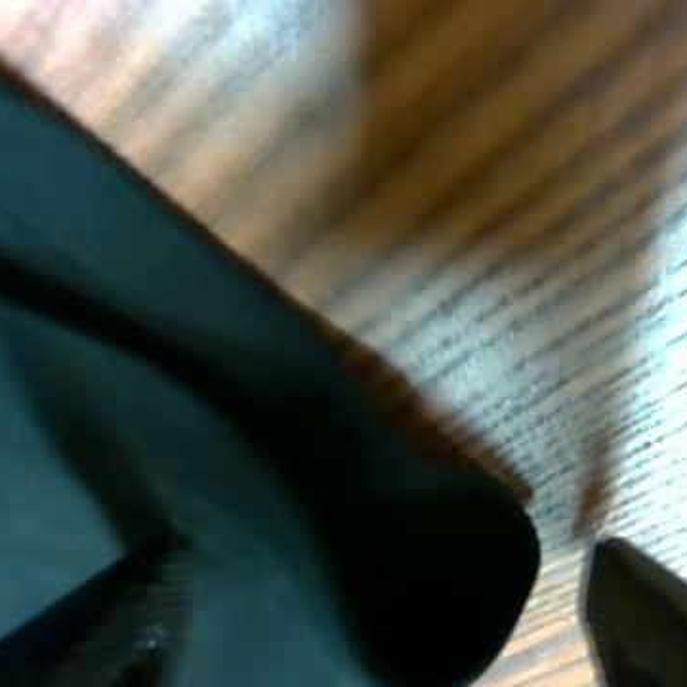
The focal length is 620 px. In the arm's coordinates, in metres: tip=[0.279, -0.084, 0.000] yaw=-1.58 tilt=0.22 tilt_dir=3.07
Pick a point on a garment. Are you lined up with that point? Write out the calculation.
Garment: at (71, 401)
Where the gripper would land: (384, 562)
Offset right in the picture ≈ -0.040 m
Offset up in the picture ≈ 0.031 m
Picture right, in the arm's axes = (cos(yaw), sin(yaw)) = (cos(-1.58), sin(-1.58)) = (-0.009, -1.000)
Picture up, in the arm's axes = (-sin(yaw), cos(yaw)) = (1.000, -0.009)
Move = offset right · picture right + offset up · picture up = -0.040 · (-0.009, -1.000) + 0.031 · (1.000, -0.009) = (0.031, 0.040) m
Goal = tip + move = (0.279, -0.084) + (0.031, 0.040) = (0.310, -0.044) m
Length of the move = √(0.031² + 0.040²) = 0.051 m
Lined up (within 0.02 m)? 0.051 ≥ 0.02, so no
